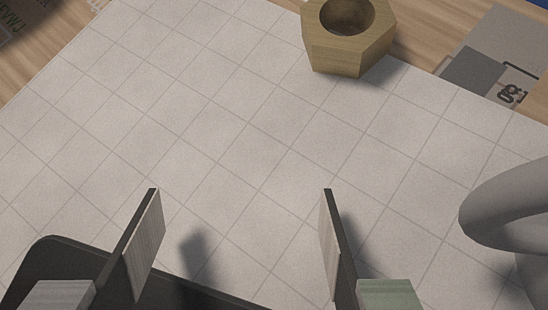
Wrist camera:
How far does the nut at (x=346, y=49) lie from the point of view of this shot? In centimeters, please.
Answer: 14.6 cm
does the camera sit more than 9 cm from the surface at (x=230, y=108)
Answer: Yes
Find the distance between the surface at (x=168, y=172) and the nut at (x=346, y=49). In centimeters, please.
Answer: 9.7 cm
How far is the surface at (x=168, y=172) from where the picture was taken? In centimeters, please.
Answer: 15.8 cm
